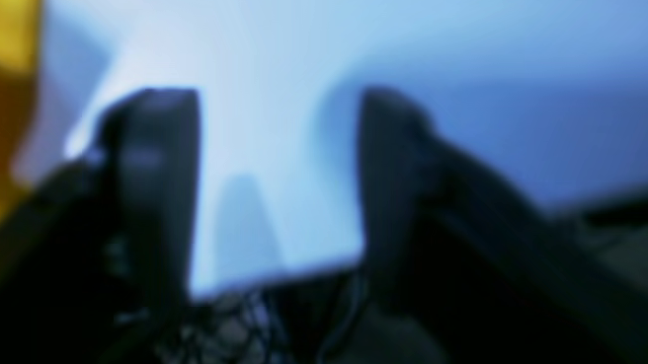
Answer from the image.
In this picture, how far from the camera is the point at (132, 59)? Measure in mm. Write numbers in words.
one hundred fifty-two millimetres
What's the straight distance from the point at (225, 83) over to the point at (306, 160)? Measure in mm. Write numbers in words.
thirty-one millimetres
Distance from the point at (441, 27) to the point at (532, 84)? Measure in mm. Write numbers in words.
twenty-five millimetres
